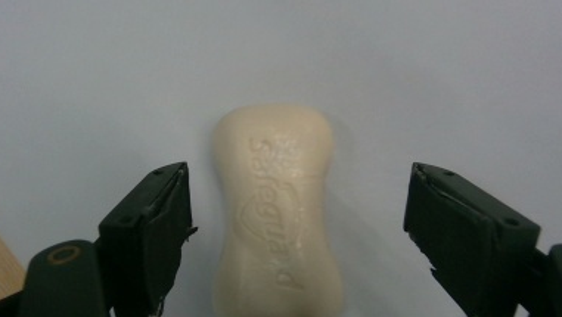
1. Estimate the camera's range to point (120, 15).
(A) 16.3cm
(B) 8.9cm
(A) 16.3cm
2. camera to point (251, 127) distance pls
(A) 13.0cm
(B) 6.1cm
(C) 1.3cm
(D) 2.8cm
(A) 13.0cm
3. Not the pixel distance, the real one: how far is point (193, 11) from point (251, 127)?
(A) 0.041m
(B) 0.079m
(B) 0.079m
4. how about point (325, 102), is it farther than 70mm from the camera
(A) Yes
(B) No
(A) Yes
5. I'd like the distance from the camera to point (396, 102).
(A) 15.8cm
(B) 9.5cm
(A) 15.8cm
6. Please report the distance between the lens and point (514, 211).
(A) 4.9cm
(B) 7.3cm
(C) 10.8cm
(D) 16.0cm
(B) 7.3cm
